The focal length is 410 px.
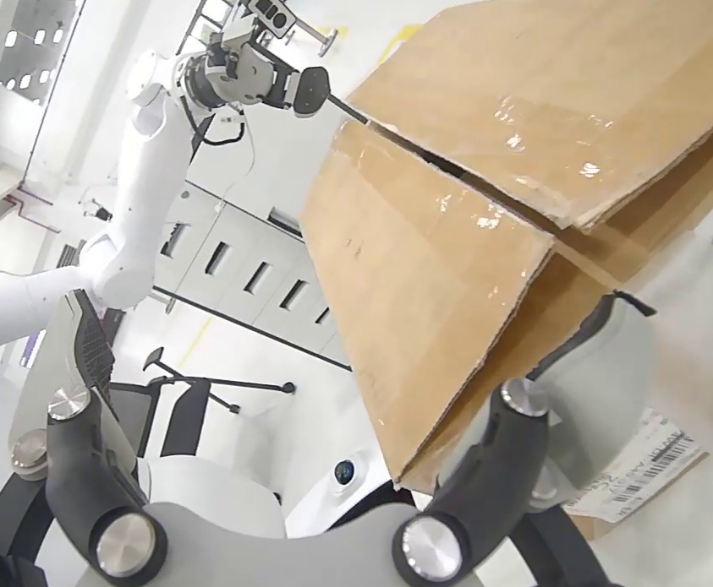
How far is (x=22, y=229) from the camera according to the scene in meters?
4.57

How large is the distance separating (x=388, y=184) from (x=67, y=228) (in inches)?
237.57

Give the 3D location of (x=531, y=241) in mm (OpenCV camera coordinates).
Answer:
(65, -18, 166)

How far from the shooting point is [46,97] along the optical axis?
435.4 cm

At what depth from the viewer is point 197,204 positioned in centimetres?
99.5

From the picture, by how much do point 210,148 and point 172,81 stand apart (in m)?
0.49

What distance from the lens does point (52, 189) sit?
491.3cm

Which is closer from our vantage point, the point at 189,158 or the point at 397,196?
the point at 397,196

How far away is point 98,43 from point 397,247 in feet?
19.19

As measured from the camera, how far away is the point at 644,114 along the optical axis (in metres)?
0.15

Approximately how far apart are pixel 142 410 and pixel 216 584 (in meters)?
1.86

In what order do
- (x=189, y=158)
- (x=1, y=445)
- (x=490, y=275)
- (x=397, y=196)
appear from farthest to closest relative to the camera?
(x=189, y=158)
(x=1, y=445)
(x=397, y=196)
(x=490, y=275)

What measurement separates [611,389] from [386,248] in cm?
17.5

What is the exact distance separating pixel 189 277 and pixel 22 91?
215.77 inches

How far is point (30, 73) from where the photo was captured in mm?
4155

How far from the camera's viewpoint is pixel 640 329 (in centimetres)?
8.6

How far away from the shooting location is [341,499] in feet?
2.67

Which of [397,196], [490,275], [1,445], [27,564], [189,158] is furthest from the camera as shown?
[189,158]

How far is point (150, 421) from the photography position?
64.12 inches

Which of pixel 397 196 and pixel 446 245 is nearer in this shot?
pixel 446 245

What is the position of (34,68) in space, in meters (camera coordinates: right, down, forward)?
(-3.995, -2.744, 4.141)

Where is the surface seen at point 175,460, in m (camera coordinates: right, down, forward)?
(-0.219, 0.207, 0.488)

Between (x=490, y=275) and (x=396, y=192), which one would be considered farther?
(x=396, y=192)
